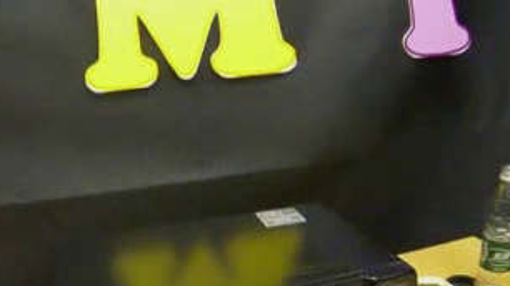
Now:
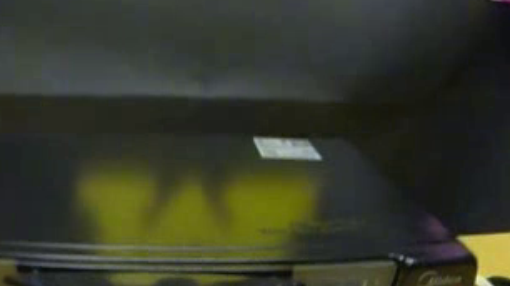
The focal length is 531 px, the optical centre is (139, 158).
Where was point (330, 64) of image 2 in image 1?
[295, 136]
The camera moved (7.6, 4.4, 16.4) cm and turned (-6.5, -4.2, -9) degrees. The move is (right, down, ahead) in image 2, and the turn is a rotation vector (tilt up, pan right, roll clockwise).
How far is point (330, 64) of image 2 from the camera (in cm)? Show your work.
Match in image 1: (295, 136)
Lens distortion: too large to triangulate
Depth by eye ≈ 59.8 cm
